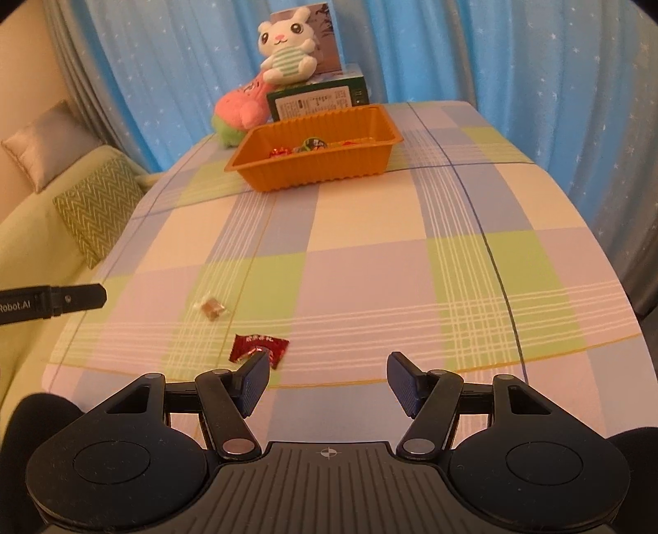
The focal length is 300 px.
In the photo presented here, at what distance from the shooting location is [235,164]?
1.486 ft

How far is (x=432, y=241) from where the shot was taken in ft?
1.15

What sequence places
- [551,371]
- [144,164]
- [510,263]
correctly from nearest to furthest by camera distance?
[551,371], [510,263], [144,164]

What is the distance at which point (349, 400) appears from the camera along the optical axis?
246mm

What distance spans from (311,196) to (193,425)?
361 millimetres

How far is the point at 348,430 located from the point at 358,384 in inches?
1.67

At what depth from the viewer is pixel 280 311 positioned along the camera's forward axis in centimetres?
32.6

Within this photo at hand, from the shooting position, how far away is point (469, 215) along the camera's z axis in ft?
1.21

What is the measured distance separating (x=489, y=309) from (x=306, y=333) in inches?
7.24

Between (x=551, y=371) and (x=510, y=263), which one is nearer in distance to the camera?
(x=551, y=371)

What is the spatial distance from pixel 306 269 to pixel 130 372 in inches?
9.89

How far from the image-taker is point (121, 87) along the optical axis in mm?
975

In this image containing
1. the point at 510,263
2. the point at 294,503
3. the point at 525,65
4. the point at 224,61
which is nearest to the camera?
the point at 294,503

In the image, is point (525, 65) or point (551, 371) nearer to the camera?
point (551, 371)

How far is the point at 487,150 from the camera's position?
1.552ft

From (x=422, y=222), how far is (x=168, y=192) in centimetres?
54.6

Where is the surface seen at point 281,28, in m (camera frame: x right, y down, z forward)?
(-0.098, -0.536, 0.471)

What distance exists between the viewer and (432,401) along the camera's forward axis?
7.6 cm

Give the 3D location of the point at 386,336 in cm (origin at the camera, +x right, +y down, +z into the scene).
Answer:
(5.4, 4.8, 28.0)

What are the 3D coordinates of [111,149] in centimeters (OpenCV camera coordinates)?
(-110.7, -69.2, 117.1)

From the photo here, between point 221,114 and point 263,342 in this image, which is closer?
point 263,342

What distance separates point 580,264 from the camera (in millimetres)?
275

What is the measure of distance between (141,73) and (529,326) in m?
1.57
